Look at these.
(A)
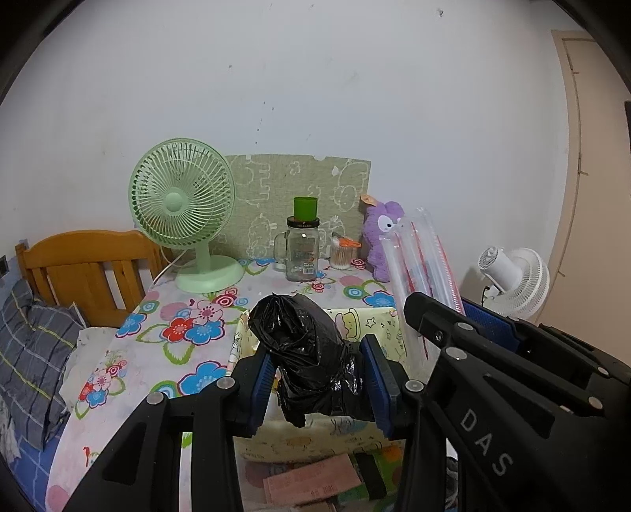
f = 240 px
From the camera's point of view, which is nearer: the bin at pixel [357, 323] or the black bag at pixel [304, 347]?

the black bag

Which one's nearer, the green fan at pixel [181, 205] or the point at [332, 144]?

the green fan at pixel [181, 205]

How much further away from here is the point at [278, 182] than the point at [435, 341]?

49.6 centimetres

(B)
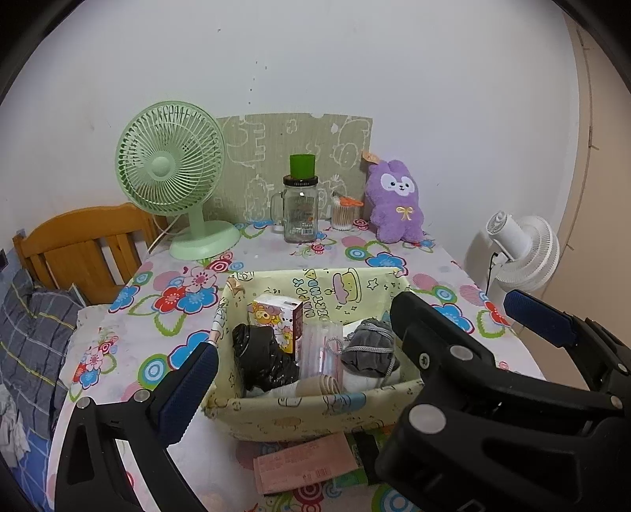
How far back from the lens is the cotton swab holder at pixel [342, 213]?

56.3 centimetres

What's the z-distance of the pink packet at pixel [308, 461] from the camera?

16.1 centimetres

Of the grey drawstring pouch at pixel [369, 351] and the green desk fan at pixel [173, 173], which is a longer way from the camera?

the green desk fan

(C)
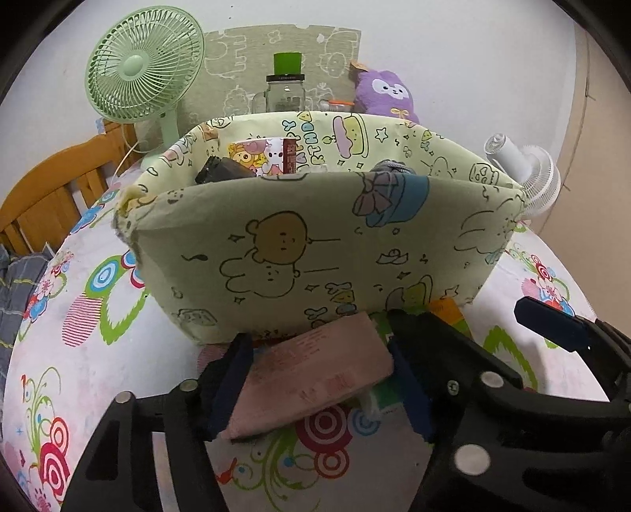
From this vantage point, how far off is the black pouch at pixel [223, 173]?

12.3 centimetres

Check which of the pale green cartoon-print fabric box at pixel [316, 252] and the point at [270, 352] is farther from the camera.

the point at [270, 352]

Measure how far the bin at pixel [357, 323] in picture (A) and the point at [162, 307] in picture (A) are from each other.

39.0 centimetres

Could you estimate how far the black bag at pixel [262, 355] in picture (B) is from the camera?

20.8 centimetres

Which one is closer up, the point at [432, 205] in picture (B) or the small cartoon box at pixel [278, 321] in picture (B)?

the small cartoon box at pixel [278, 321] in picture (B)

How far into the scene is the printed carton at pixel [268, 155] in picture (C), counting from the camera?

15.7 centimetres

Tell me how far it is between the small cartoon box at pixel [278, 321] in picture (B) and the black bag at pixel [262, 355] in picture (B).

4.4 centimetres

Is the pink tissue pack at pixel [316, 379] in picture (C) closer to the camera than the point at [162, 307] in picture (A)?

yes

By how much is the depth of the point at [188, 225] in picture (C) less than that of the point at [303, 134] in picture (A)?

47.4 centimetres

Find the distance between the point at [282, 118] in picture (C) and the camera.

17.1 centimetres

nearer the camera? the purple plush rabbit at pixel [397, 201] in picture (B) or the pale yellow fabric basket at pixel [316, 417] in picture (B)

the pale yellow fabric basket

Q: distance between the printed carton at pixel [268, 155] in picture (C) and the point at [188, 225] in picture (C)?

11.6 centimetres

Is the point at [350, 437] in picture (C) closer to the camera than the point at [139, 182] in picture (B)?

yes

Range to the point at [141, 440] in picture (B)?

4.3 centimetres

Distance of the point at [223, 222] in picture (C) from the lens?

6.8 centimetres

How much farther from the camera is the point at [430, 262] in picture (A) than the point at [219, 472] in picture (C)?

4.7 centimetres

